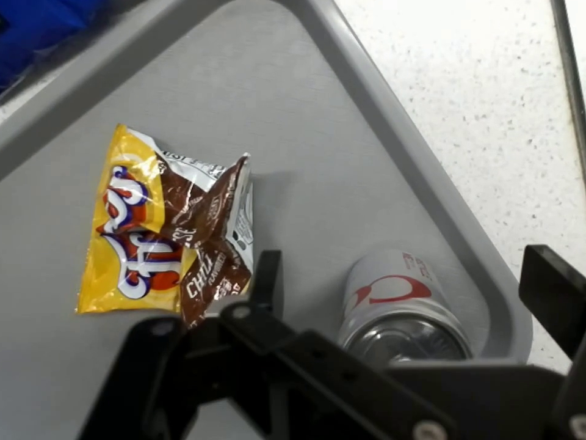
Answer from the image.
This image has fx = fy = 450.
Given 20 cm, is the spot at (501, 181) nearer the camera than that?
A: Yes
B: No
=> B: No
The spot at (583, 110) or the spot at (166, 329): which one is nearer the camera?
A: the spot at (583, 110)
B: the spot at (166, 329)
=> B: the spot at (166, 329)
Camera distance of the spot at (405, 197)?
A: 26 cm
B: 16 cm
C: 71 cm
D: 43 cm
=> A: 26 cm
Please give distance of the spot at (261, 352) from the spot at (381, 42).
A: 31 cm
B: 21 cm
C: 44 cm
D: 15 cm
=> B: 21 cm
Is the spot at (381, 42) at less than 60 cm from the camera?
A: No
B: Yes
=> B: Yes
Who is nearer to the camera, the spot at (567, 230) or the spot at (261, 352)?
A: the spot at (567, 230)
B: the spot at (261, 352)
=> B: the spot at (261, 352)
